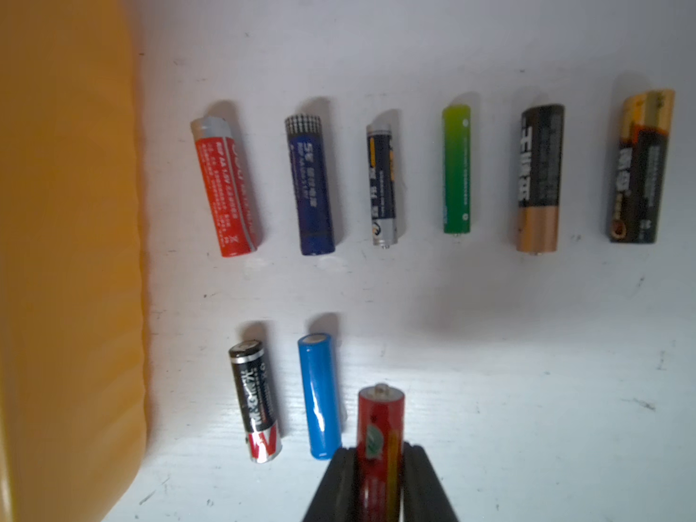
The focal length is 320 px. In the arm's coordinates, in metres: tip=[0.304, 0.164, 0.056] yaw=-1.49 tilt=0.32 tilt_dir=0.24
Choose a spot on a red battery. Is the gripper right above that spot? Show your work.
Red battery: pixel (381, 422)
Spot straight below the gripper: (374, 462)
Offset right in the picture ≈ 0.002 m
Offset up in the picture ≈ 0.019 m
Picture right, in the arm's axes = (cos(yaw), sin(yaw)) = (cos(-1.49), sin(-1.49)) = (0.081, -0.997)
Picture up, in the arm's axes = (-sin(yaw), cos(yaw)) = (0.997, 0.081)
Move = offset right * picture right + offset up * picture up = 0.002 * (0.081, -0.997) + 0.019 * (0.997, 0.081) = (0.019, 0.000) m
Target = tip + move = (0.304, 0.164) + (0.019, 0.000) = (0.323, 0.164) m
Length of the move = sqrt(0.019^2 + 0.000^2) = 0.019 m
Lined up (within 0.02 m)? 0.019 < 0.02, so yes
